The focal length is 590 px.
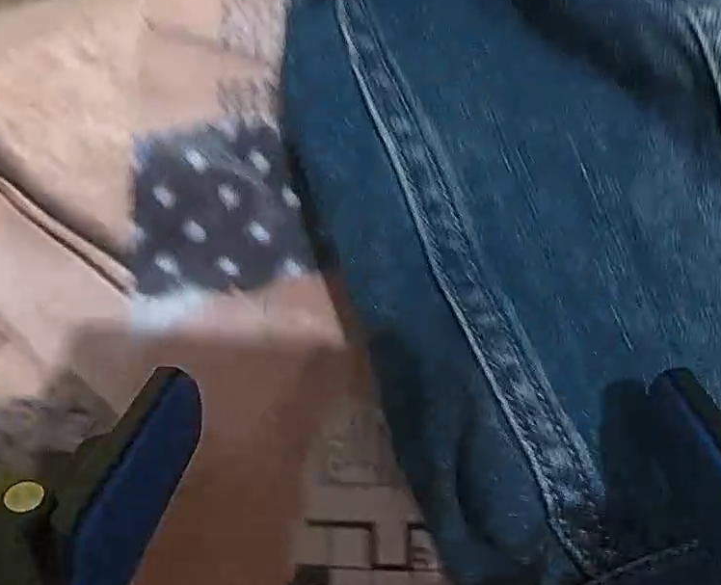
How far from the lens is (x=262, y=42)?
0.442 feet

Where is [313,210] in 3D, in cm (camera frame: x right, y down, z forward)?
(-1.1, -1.9, 13.8)

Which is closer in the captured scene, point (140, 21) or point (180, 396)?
point (180, 396)

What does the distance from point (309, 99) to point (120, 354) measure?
0.245 ft

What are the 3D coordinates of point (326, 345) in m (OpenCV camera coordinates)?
(-0.008, 0.012, 0.138)

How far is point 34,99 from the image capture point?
12.7cm

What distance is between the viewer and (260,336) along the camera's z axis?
13.7 cm

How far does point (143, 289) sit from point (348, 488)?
2.61 inches

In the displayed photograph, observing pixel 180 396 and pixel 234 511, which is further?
pixel 234 511

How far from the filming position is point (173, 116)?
133 mm

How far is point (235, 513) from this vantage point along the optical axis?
130 millimetres

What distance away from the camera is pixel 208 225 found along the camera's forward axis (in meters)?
0.136

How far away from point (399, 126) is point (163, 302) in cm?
6.8

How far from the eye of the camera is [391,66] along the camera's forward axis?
4.89 inches

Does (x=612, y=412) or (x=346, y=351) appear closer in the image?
(x=612, y=412)

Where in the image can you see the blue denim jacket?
(662, 131)

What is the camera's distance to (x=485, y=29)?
0.402ft

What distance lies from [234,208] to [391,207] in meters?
0.040
